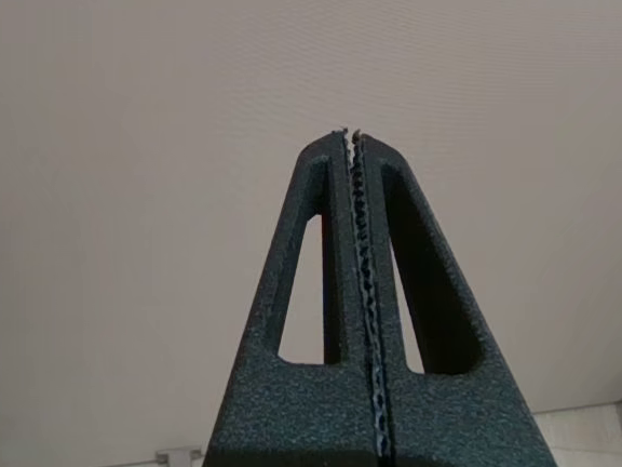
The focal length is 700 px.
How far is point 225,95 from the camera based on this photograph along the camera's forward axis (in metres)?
0.481

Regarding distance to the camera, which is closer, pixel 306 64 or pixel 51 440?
pixel 306 64

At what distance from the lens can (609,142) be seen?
1.902ft

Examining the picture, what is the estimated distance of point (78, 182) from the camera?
20.22 inches

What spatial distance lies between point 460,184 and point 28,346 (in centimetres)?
41.6

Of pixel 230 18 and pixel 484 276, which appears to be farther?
pixel 484 276

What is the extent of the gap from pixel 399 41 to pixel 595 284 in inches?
14.97

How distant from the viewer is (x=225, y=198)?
0.549 metres

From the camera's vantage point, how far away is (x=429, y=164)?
56.2 cm

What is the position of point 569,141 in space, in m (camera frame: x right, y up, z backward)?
(0.208, 0.076, -0.570)

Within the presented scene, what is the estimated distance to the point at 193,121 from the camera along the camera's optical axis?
493 millimetres

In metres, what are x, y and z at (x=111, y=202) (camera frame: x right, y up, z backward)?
(-0.156, 0.024, -0.533)

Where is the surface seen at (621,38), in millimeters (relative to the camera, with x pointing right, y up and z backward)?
(224, 142, -506)

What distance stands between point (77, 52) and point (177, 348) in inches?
13.04

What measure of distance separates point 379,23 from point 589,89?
18.4 centimetres

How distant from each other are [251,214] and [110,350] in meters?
0.215

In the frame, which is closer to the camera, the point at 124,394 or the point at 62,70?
the point at 62,70

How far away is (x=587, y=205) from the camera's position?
2.070ft

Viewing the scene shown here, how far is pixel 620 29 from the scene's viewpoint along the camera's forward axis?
0.500 metres

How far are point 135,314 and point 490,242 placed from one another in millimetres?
330

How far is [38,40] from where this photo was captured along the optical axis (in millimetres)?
428
